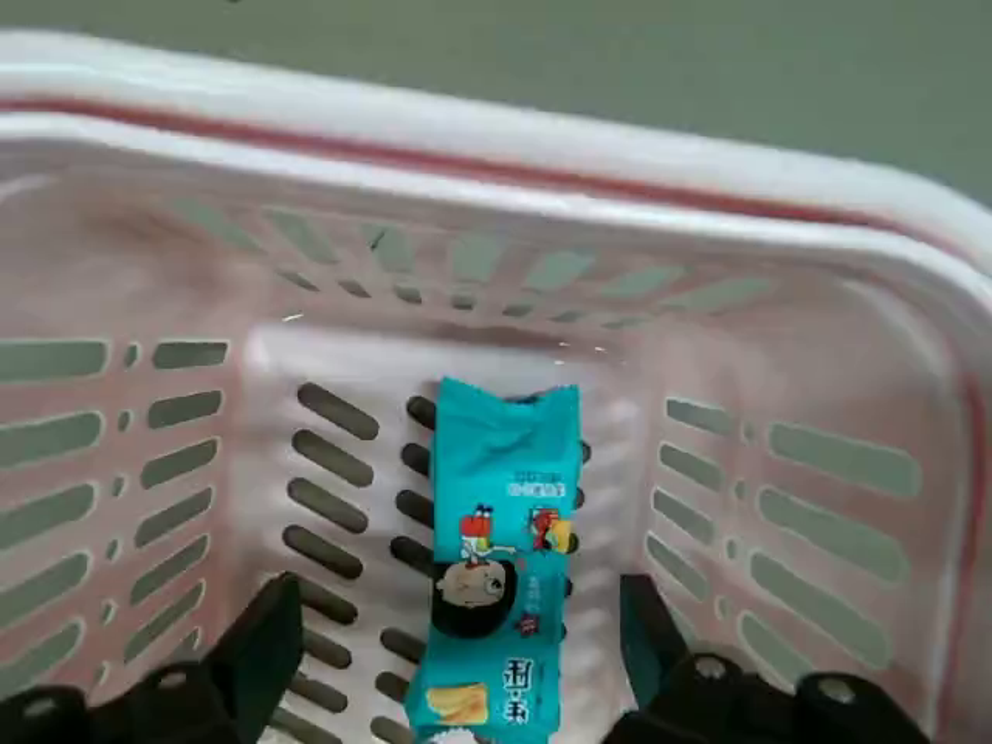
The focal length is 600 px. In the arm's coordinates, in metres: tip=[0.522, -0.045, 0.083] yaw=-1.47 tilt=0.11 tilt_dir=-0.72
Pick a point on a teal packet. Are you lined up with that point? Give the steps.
Teal packet: at (504, 456)
Going straight down, the gripper lands at: (462, 536)
Error right in the picture ≈ 0.014 m
Error up in the picture ≈ 0.025 m
Picture right, in the arm's axes = (cos(yaw), sin(yaw)) = (cos(-1.47), sin(-1.47)) = (0.101, -0.995)
Picture up, in the arm's axes = (-sin(yaw), cos(yaw)) = (0.995, 0.101)
Move = error right × picture right + error up × picture up = 0.014 × (0.101, -0.995) + 0.025 × (0.995, 0.101) = (0.026, -0.011) m
Goal = tip + move = (0.522, -0.045) + (0.026, -0.011) = (0.548, -0.056) m
Distance to move = √(0.026² + (-0.011)²) = 0.028 m
Lined up (within 0.02 m)? 0.028 ≥ 0.02, so no
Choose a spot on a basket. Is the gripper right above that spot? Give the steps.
Basket: at (157, 453)
Going straight down, the gripper lands at: (462, 536)
Error right in the picture ≈ -0.086 m
Error up in the picture ≈ 0.032 m
Picture right, in the arm's axes = (cos(yaw), sin(yaw)) = (cos(-1.47), sin(-1.47)) = (0.101, -0.995)
Picture up, in the arm's axes = (-sin(yaw), cos(yaw)) = (0.995, 0.101)
Move = error right × picture right + error up × picture up = -0.086 × (0.101, -0.995) + 0.032 × (0.995, 0.101) = (0.023, 0.089) m
Goal = tip + move = (0.522, -0.045) + (0.023, 0.089) = (0.545, 0.044) m
Distance to move = √(0.023² + 0.089²) = 0.092 m
Lined up (within 0.02 m)? 0.092 ≥ 0.02, so no
